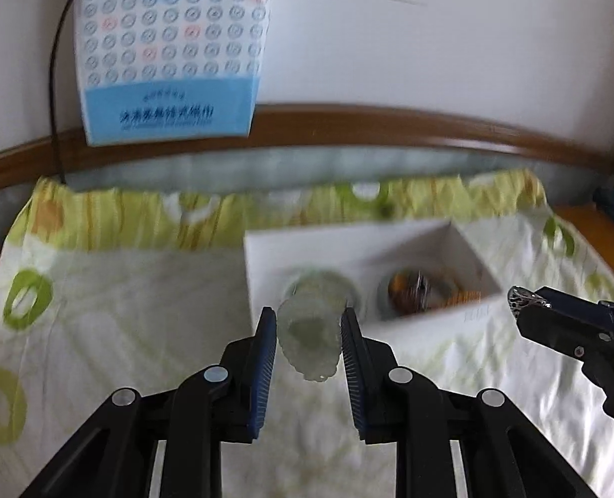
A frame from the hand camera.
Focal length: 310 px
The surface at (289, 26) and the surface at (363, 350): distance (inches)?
Approximately 12 inches

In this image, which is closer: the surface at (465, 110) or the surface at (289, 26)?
The surface at (289, 26)

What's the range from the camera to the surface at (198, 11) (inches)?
Approximately 6 inches

